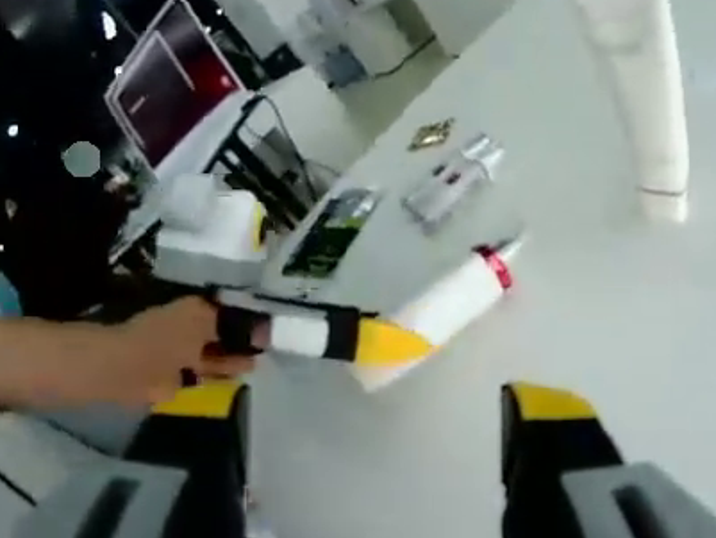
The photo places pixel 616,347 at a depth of 189 mm.
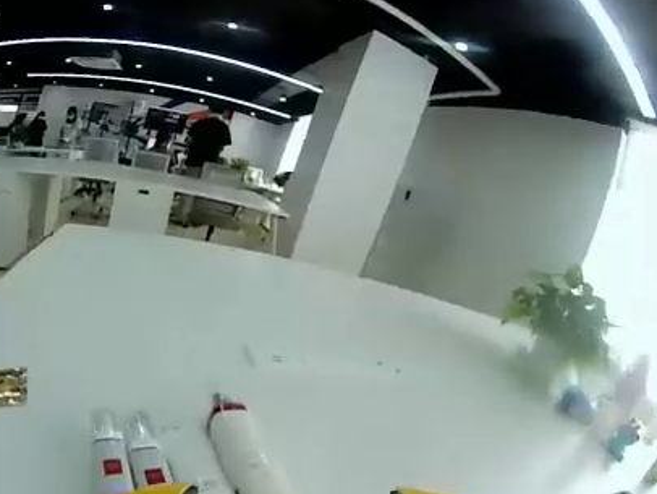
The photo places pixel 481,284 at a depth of 2612 mm.
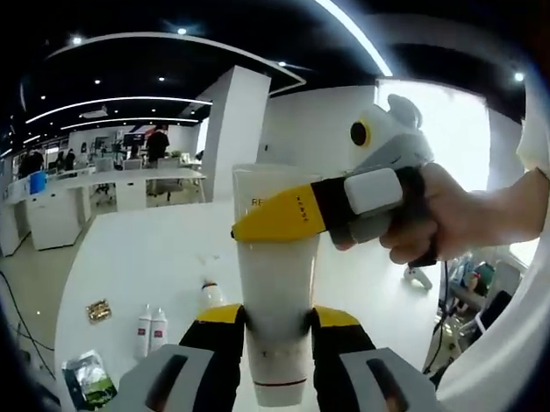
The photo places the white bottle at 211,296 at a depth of 315 mm.
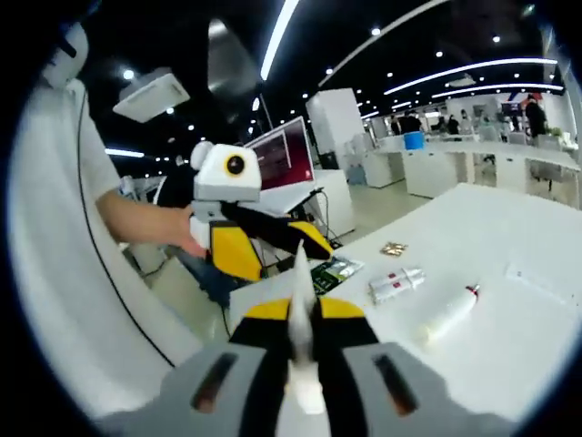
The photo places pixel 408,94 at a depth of 4521 mm.
